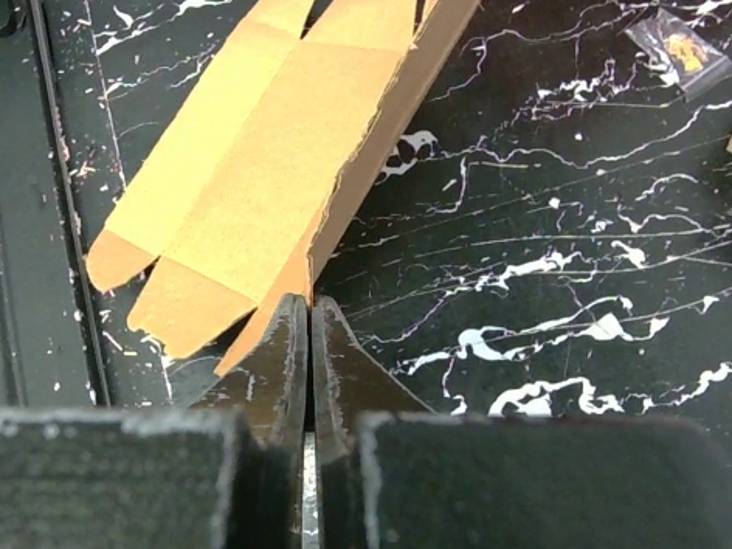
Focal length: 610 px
| the small plastic bag near column 694, row 64 measured length | 58 millimetres |
| line length the small plastic bag near column 694, row 64 to the small printed cardboard box near column 245, row 196 | 299 millimetres |
| depth to the small printed cardboard box near column 245, row 196 | 384 millimetres |
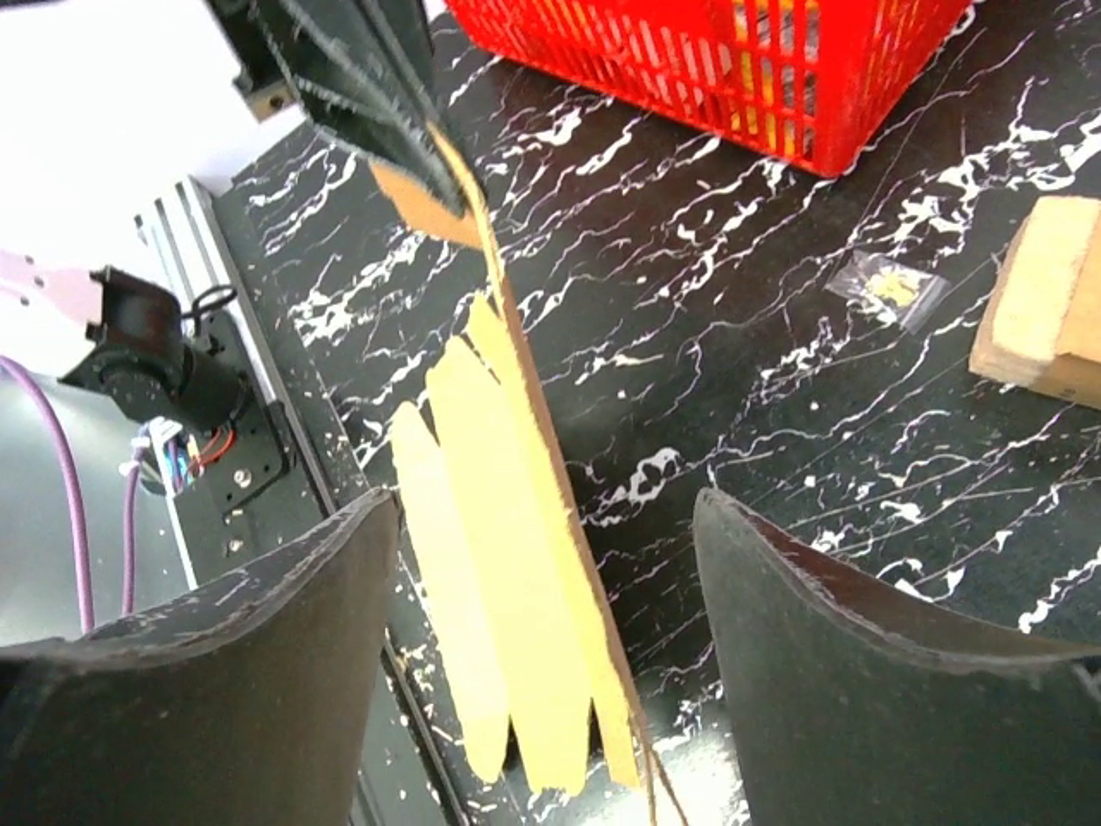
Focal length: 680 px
| depth to the small plastic bag | 422 millimetres |
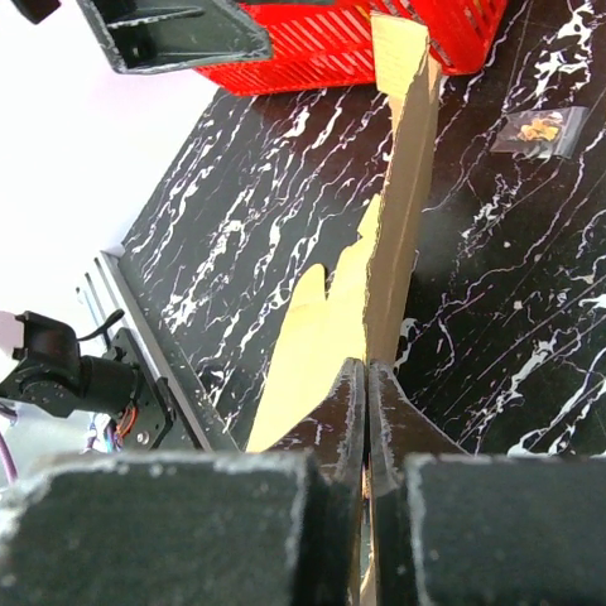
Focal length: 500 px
| depth to the small plastic bag | 366 millimetres |
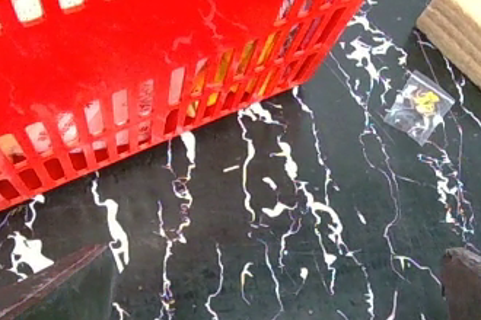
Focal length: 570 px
| depth to the small plastic bag | 438 millimetres |
